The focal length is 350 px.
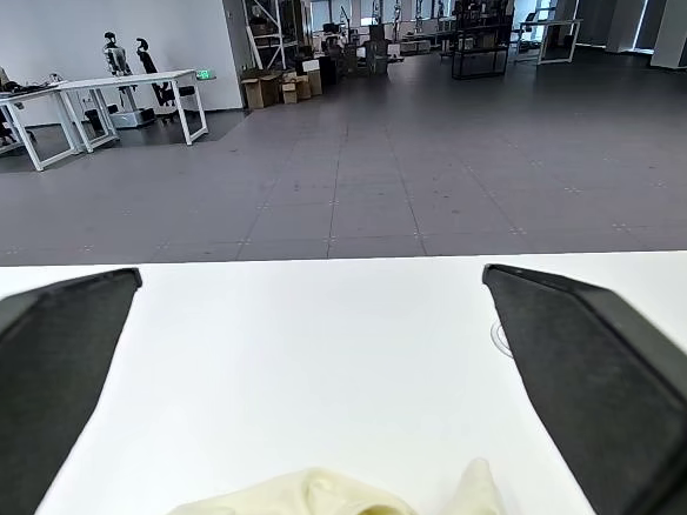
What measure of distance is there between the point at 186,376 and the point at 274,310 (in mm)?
116

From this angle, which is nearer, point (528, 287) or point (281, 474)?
point (528, 287)

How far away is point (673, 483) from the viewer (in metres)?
0.045

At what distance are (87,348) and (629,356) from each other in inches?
3.99

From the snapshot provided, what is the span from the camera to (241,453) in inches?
10.70

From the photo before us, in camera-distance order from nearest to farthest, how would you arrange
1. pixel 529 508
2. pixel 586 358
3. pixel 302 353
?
pixel 586 358 → pixel 529 508 → pixel 302 353

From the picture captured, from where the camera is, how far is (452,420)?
0.920ft

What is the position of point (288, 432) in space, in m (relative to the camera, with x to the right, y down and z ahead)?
(-0.044, 0.142, 0.284)

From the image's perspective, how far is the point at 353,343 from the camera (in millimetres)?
361

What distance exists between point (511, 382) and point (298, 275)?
27.8 centimetres

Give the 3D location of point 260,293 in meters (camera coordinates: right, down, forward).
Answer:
(-0.106, 0.046, 0.449)

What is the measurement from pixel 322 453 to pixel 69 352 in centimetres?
23.8

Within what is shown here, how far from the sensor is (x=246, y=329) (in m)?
0.393

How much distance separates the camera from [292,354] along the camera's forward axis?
0.357 metres

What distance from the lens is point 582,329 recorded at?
0.062 m

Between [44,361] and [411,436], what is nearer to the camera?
[44,361]

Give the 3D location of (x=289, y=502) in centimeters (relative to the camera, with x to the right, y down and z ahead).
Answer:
(-3.6, 16.6, 23.6)

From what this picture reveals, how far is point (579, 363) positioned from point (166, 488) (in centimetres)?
29.6

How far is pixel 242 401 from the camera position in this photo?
0.314 meters

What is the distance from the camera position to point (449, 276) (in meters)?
0.443

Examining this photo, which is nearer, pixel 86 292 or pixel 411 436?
pixel 86 292

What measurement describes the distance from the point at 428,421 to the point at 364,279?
206 millimetres

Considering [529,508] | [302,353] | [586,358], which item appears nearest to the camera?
[586,358]
